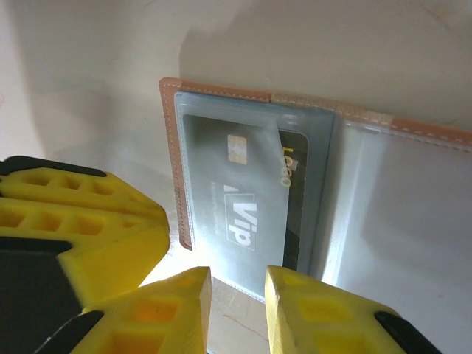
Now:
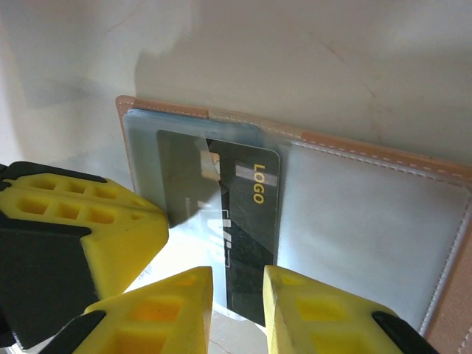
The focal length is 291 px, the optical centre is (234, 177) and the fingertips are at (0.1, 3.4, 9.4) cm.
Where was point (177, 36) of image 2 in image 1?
[236, 11]
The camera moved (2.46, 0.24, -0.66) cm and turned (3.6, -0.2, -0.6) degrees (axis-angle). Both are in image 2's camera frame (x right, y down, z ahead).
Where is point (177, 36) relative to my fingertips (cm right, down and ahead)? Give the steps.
Match in image 1: (236, 11)
Lens distortion: small
Without the rotation = (236, 11) rotated by (-3.6, 0.2, 0.6) degrees = (239, 34)
Parallax in x = 239 − 177 = 62 px
Pixels from centre = 239 − 234 = 5 px
Depth = (focal length × move right − pixels from centre × move ahead) ÷ parallax = (291 × 2.46 − 5 × (-0.66)) ÷ 62 = (715.86 − (-3.3)) ÷ 62 = 719.16 ÷ 62 = 11.6 cm
Right of the camera = (x − centre x) × depth ÷ focal length = (177 − 234) × 11.6 ÷ 291 = -2.3 cm
Down from the camera = (y − centre y) × depth ÷ focal length = (36 − 177) × 11.6 ÷ 291 = -5.6 cm
Offset = (right, down, depth) − fingertips = (-2.3, -5.6, 11.6) − (0.1, 3.4, 9.4) = (-2.4, -9.0, 2.2) cm
Between the fingers? no
